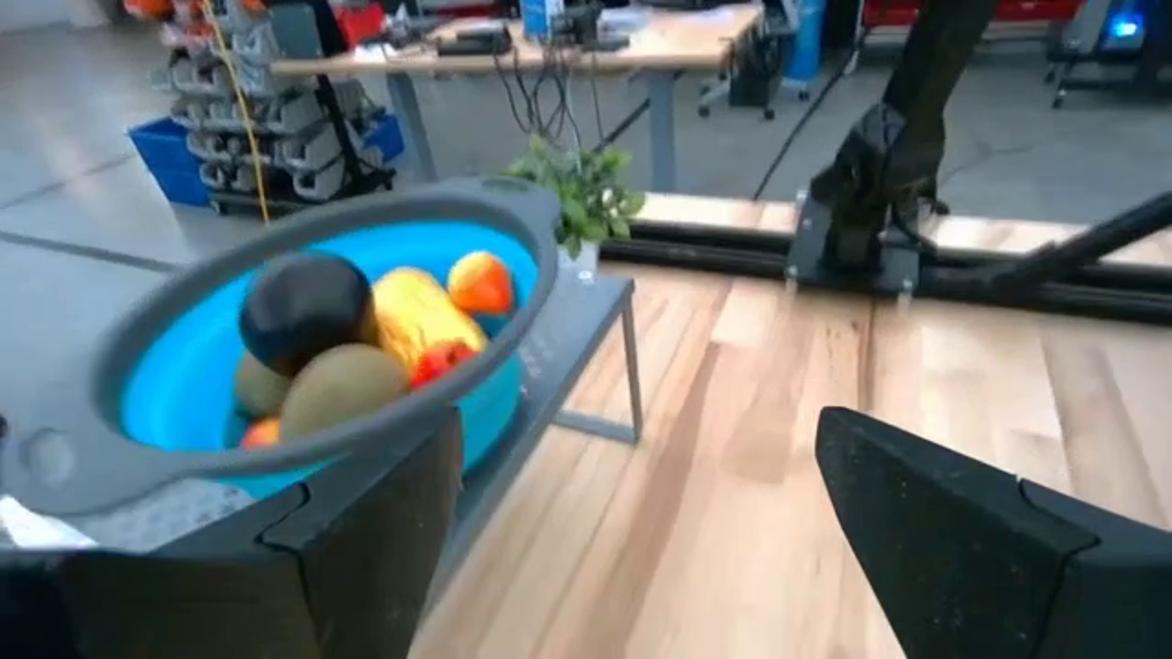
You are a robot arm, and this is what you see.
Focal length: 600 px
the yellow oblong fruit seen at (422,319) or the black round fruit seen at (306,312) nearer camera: The black round fruit
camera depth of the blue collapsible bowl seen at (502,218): 30.3 cm
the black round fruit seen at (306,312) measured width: 5.4 cm
